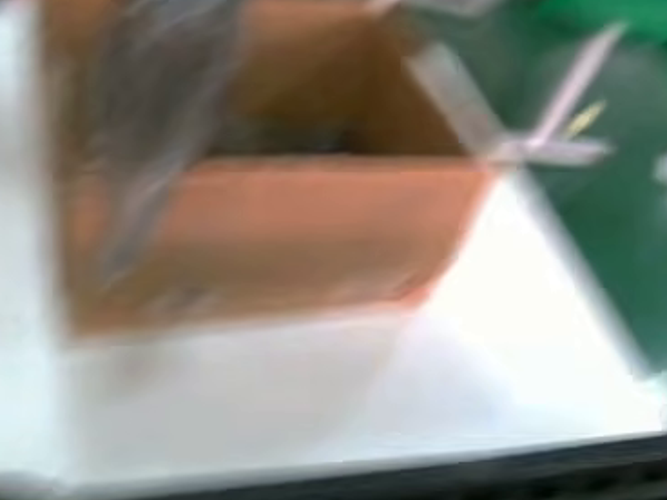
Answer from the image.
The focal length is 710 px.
Along the camera's viewing axis, the spot at (113,439) is 484 mm out.
From the lens, the spot at (464,249) is about 711 mm away.
The spot at (71,303) sits 495 mm from the camera.
The scene depth at the spot at (299,314) is 591 mm.
In this photo, of the box at (272,187) and the spot at (270,125), the one closer to the camera is the box at (272,187).
